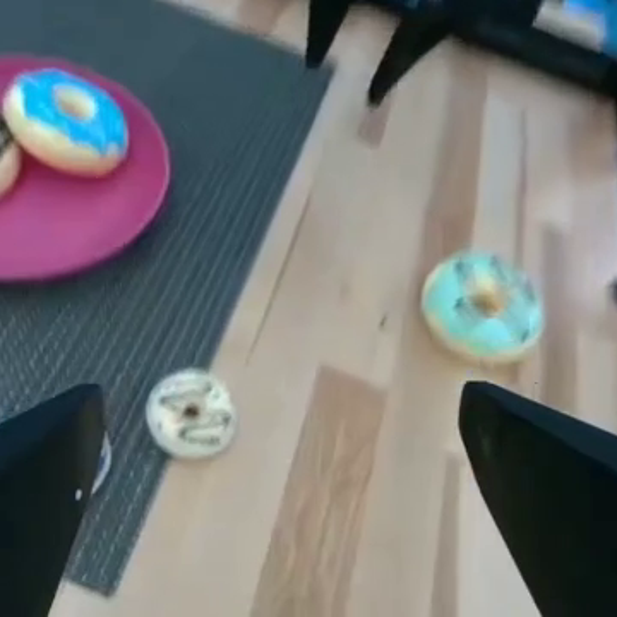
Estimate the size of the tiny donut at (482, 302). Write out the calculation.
True size ≈ 7.9 cm
Opposite edges: (439, 265), (526, 352)
Size in the image = √((526 - 439)² + (352 - 265)²) = 123 px
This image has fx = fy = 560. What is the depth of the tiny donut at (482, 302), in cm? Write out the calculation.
Distance = focal length × true size / size in the image = 560 × 7.9 / 123 = 36.0 cm
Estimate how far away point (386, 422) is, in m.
0.337
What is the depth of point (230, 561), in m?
0.279
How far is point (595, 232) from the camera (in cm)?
47.7
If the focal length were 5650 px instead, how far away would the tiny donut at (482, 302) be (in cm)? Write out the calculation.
Distance = focal length × true size / size in the image = 5650 × 7.9 / 123 = 362.9 cm
